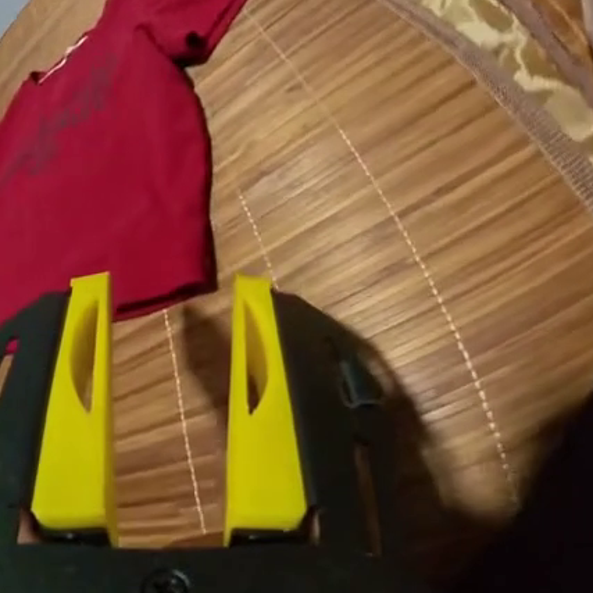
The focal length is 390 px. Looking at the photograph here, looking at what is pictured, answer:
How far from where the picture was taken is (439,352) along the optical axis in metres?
0.177

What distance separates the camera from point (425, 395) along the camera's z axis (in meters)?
0.175

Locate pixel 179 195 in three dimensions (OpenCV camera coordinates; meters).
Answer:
(-0.082, -0.075, 0.267)

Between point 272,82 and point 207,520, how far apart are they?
11.74 inches

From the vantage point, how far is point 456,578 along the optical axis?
0.144m

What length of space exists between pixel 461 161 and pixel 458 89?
49mm

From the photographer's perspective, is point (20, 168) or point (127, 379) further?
point (20, 168)

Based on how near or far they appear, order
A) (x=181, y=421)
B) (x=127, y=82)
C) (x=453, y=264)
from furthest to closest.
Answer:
(x=127, y=82) → (x=181, y=421) → (x=453, y=264)

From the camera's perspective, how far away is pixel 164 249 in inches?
10.26

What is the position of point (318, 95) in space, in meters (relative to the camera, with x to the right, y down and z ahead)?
(0.022, -0.134, 0.246)

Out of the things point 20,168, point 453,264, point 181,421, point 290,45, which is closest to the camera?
point 453,264

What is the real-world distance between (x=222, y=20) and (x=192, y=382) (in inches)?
13.06

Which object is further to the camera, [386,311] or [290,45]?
[290,45]

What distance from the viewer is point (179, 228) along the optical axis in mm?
259

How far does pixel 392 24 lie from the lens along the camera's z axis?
23.5 centimetres

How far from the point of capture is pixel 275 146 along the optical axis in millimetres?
250

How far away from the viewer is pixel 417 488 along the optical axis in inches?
6.46

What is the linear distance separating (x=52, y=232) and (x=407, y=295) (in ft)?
1.143

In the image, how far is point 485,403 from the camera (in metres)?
0.163

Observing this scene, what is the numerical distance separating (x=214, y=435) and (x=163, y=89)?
0.283 metres

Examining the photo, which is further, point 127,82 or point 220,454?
point 127,82

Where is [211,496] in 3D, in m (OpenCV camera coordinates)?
(-0.042, 0.114, 0.200)

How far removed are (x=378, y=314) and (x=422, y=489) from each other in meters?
0.084
